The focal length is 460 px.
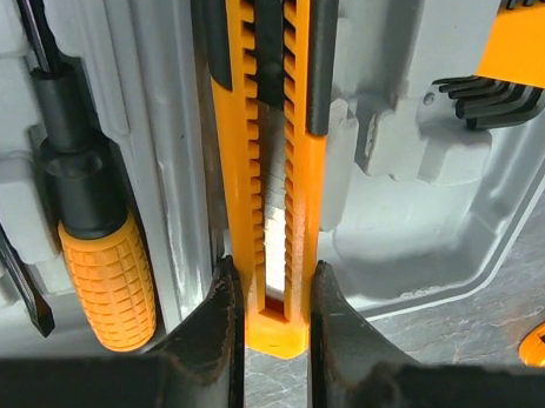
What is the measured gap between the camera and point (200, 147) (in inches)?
4.42

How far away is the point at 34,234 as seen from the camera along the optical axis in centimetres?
12.1

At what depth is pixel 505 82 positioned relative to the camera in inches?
5.30

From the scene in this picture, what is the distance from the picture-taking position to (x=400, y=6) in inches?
4.37

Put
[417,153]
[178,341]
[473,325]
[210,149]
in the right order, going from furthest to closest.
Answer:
[473,325] → [417,153] → [210,149] → [178,341]

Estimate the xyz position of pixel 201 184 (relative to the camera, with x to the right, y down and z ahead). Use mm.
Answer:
(-18, -5, 119)

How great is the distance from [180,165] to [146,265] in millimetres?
40

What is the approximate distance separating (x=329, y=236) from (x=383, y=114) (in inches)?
2.45

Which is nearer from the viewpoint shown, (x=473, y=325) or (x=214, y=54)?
(x=214, y=54)

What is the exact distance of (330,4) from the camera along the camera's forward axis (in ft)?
0.278

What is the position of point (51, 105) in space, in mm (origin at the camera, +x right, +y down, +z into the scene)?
(-47, -21, 100)

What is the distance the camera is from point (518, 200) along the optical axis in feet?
0.571

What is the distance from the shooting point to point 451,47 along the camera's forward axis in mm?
118

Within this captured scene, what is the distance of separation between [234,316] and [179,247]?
37 mm

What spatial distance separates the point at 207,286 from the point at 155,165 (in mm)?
48

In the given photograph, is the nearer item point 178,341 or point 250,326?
point 178,341

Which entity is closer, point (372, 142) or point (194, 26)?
point (194, 26)

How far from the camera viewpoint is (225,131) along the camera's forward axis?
102mm

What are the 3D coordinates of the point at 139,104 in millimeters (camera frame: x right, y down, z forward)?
(-29, -22, 101)

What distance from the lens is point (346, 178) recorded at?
5.47 inches

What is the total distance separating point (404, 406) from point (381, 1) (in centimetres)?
9.9

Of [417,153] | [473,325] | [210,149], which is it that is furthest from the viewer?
[473,325]

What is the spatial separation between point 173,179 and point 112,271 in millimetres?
33
